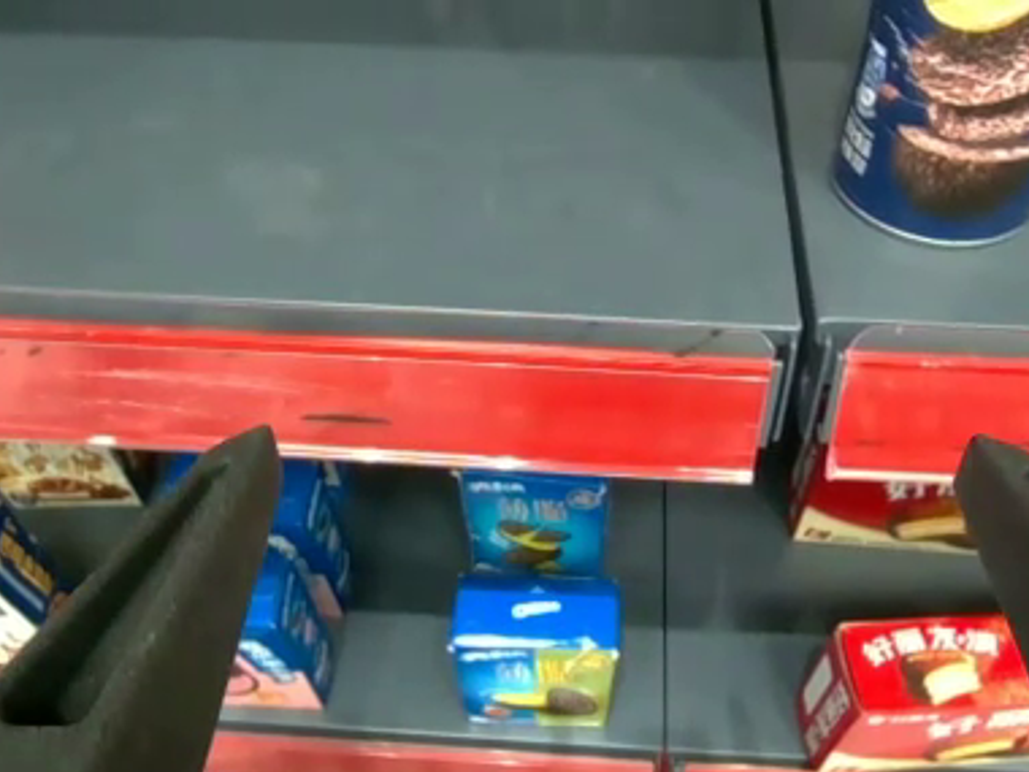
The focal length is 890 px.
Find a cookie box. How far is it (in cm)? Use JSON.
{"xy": [532, 624], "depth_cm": 51.6}
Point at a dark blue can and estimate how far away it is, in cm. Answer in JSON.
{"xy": [984, 69], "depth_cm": 26.0}
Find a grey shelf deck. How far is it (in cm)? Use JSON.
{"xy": [364, 166], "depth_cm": 30.7}
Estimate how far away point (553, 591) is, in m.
0.528
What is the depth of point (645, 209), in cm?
30.1
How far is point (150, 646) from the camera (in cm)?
8.3
